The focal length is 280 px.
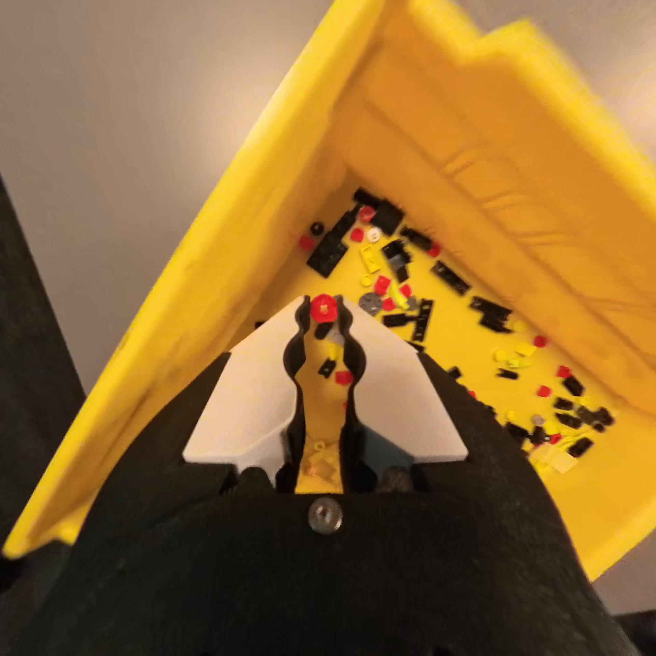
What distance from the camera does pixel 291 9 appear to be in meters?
0.145

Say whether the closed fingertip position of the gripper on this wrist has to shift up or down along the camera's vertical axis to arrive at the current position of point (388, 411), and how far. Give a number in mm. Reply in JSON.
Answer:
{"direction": "down", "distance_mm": 38}

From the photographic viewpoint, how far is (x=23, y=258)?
875 mm

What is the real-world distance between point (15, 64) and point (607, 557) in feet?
1.462

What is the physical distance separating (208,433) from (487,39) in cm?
12.2

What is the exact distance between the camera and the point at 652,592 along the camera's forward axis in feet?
0.827

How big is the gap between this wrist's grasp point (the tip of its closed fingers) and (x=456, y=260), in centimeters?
9.3

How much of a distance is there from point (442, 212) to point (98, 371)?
0.792 ft

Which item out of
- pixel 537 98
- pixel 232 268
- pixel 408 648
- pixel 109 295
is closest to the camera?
pixel 408 648

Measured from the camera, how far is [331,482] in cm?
20.6

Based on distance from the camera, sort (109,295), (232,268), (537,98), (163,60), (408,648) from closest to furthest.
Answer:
1. (408,648)
2. (537,98)
3. (232,268)
4. (163,60)
5. (109,295)

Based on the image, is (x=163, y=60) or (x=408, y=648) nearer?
(x=408, y=648)

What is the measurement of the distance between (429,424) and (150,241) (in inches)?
7.33

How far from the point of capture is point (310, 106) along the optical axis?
0.076 m

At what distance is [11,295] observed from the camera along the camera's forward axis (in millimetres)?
894

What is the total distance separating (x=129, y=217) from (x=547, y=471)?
0.346 m

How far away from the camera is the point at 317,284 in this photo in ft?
0.588

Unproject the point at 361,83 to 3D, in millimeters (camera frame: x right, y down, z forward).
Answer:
(12, -85, 96)

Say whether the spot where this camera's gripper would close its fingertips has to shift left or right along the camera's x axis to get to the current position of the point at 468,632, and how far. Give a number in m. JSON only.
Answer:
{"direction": "right", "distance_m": 0.019}

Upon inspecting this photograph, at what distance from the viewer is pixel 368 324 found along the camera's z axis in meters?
0.111

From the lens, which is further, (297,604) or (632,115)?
(632,115)

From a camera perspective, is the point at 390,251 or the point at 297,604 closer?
the point at 297,604

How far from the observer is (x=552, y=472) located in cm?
21.6

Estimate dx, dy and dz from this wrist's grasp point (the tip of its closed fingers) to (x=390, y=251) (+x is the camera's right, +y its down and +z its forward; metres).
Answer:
(0.040, -0.034, 0.022)

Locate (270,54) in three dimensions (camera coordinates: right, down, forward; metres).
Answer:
(-0.031, -0.148, 0.149)

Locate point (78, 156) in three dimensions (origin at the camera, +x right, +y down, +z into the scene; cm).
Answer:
(-14.3, -9.8, 15.8)
